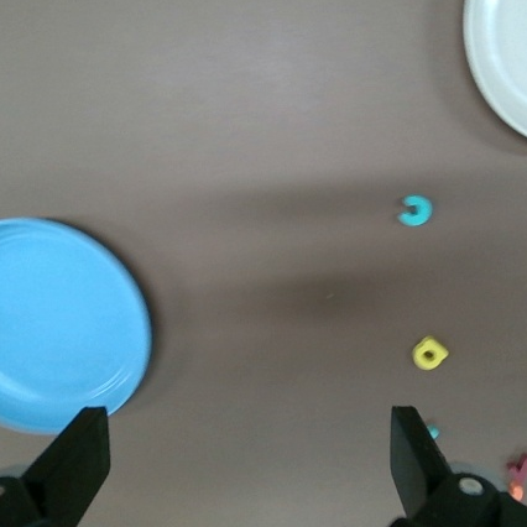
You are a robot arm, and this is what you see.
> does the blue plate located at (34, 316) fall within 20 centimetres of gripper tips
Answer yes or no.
No
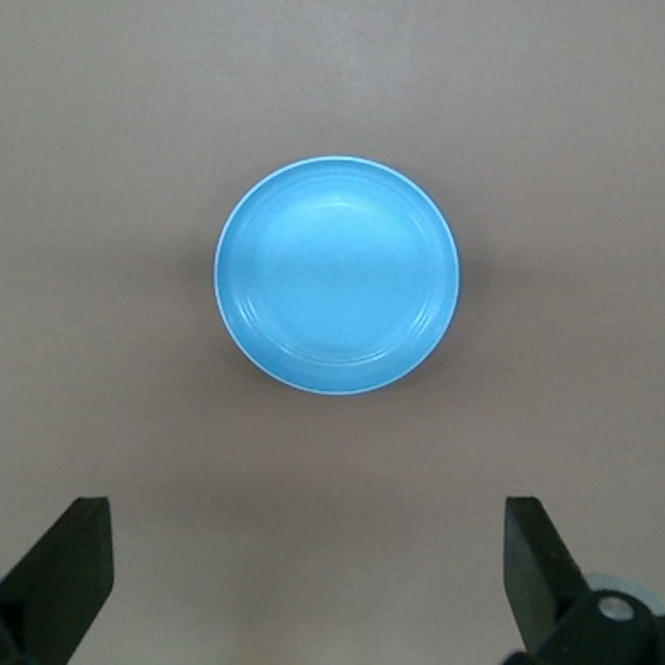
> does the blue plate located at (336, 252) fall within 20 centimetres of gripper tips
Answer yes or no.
No
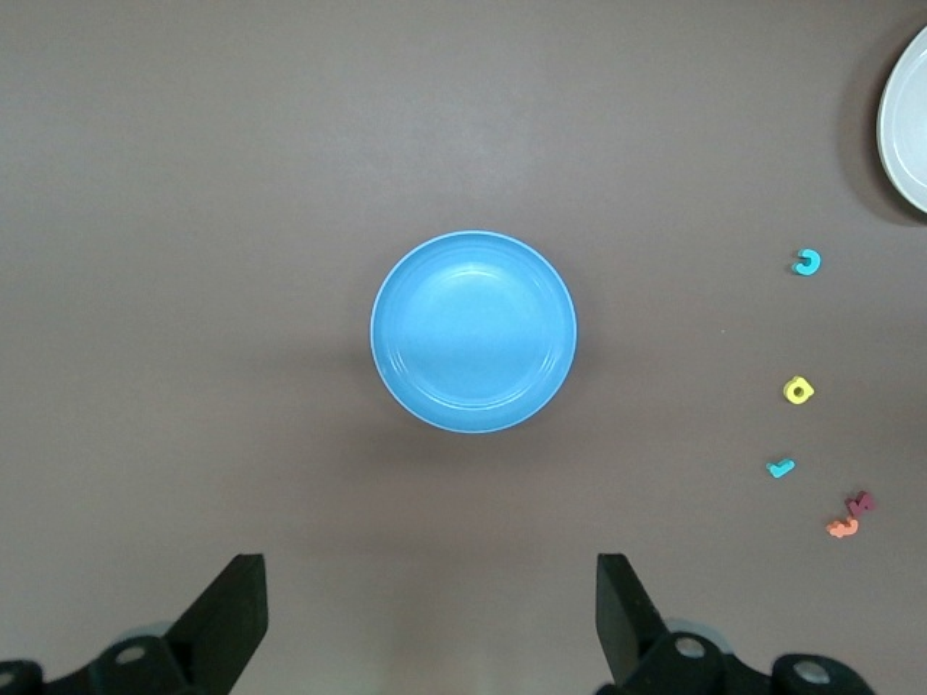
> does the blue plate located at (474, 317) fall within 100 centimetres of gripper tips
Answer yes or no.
Yes
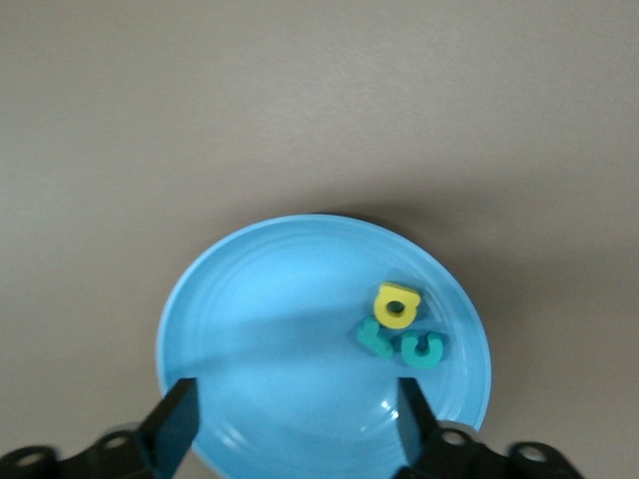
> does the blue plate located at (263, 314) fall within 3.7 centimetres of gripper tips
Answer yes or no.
No
